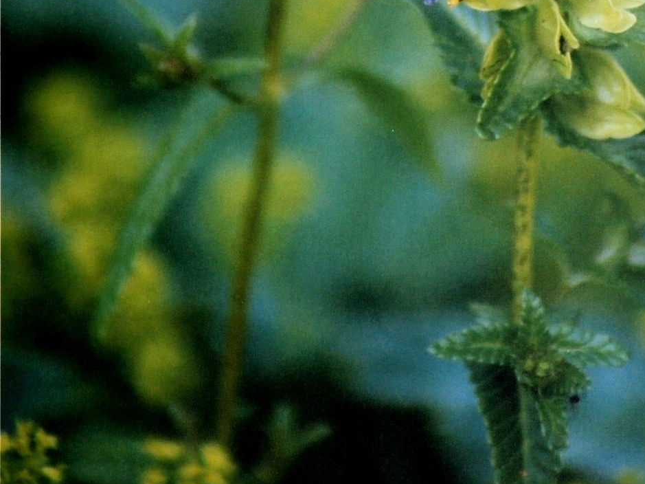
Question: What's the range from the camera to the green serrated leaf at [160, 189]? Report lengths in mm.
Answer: approx. 357 mm

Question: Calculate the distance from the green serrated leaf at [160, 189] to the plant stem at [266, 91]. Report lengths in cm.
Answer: approx. 3.2 cm

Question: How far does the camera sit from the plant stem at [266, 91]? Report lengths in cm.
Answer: approx. 37.6 cm

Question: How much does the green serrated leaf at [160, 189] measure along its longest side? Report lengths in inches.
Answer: approx. 2.0 in

